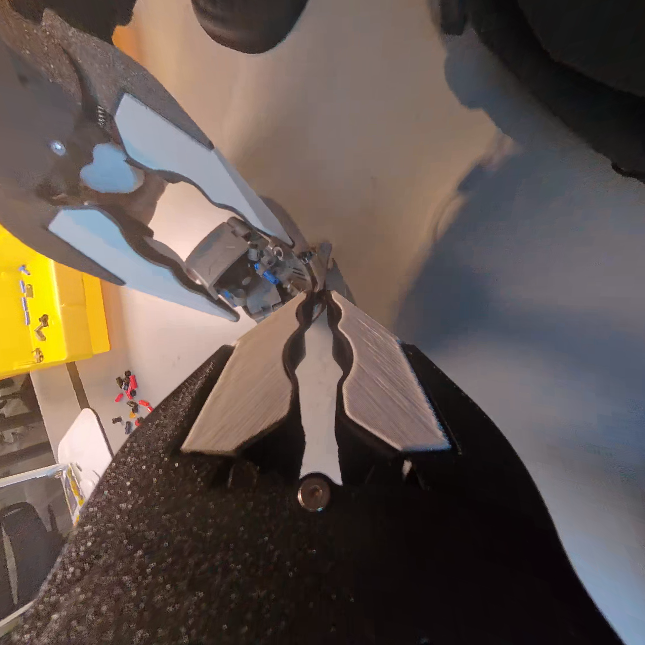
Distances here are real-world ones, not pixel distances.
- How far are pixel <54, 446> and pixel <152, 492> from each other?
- 61.0 cm
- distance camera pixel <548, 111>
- The depth is 13.7 cm.
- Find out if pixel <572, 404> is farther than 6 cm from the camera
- Yes.
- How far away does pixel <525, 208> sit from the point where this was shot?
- Estimated at 14.4 cm.
